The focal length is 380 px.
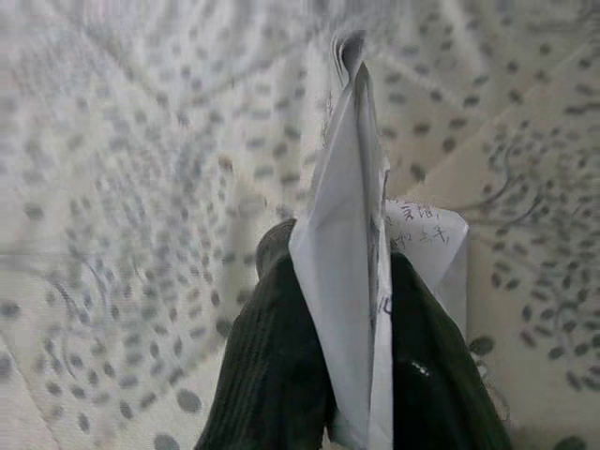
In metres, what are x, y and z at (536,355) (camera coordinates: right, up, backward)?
(0.072, -0.041, -0.115)

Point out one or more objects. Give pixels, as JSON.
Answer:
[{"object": "folded white paper", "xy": [348, 187]}]

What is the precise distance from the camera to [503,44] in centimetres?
19.8

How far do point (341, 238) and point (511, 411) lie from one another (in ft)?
0.28

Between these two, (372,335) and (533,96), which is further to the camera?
(533,96)

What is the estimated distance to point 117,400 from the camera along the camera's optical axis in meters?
0.11

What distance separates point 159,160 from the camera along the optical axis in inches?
6.45

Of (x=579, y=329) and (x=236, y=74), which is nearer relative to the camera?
(x=579, y=329)

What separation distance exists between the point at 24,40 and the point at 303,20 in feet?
0.52

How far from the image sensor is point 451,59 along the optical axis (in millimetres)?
192

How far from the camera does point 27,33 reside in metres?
0.22

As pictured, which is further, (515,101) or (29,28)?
(29,28)

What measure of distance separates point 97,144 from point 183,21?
0.10 metres

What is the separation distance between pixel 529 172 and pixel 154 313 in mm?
151

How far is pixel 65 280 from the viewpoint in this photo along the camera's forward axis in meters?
0.14

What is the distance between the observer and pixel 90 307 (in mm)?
129

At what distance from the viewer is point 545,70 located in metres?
0.18

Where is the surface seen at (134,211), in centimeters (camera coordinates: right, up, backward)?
(-6.5, 0.4, -15.0)
